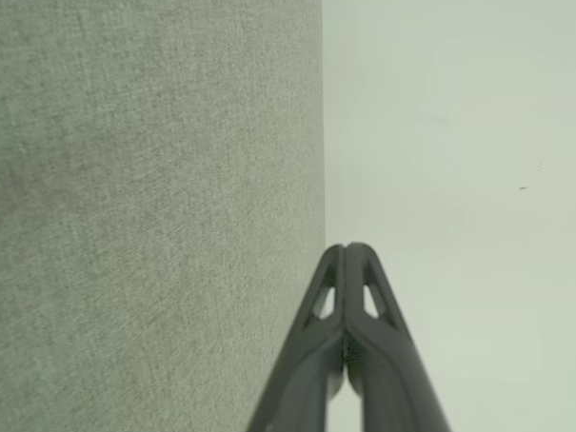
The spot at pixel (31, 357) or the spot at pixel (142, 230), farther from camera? spot at pixel (142, 230)
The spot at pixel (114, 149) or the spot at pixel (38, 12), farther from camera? spot at pixel (114, 149)
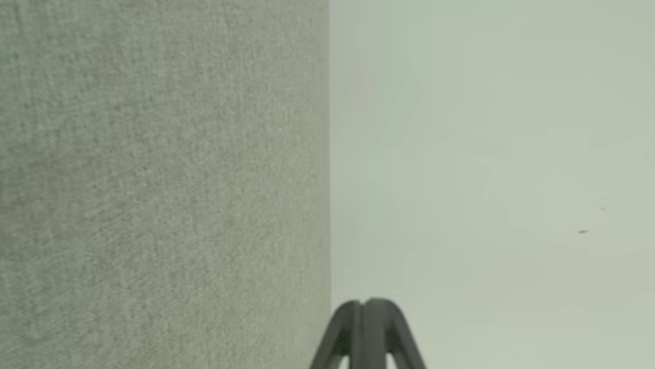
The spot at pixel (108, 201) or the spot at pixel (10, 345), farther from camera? spot at pixel (108, 201)
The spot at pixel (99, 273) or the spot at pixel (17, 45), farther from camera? spot at pixel (99, 273)
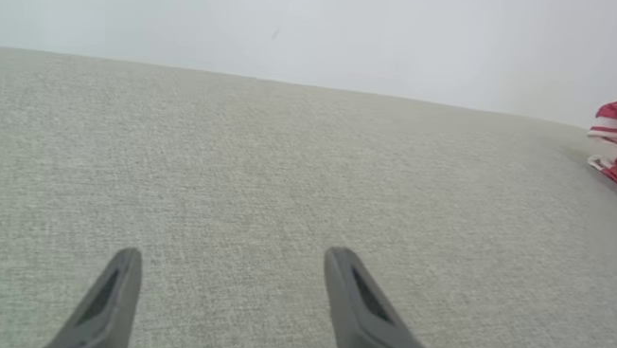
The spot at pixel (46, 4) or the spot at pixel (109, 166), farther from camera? spot at pixel (46, 4)
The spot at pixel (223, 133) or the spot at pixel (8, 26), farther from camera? spot at pixel (8, 26)
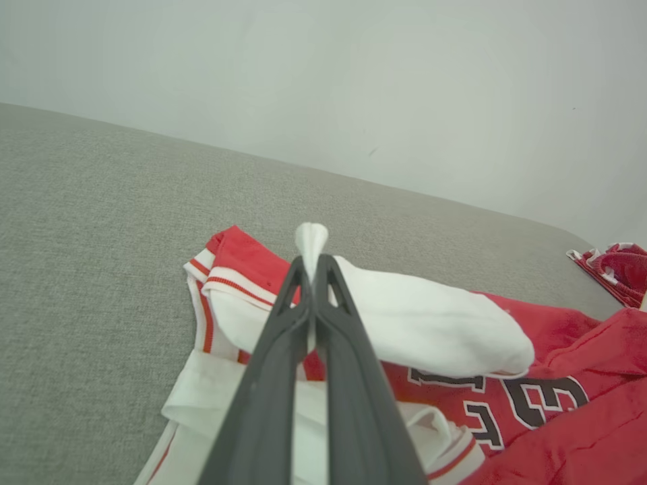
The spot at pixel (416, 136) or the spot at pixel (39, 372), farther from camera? spot at pixel (416, 136)
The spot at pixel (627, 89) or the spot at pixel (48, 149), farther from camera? spot at pixel (627, 89)
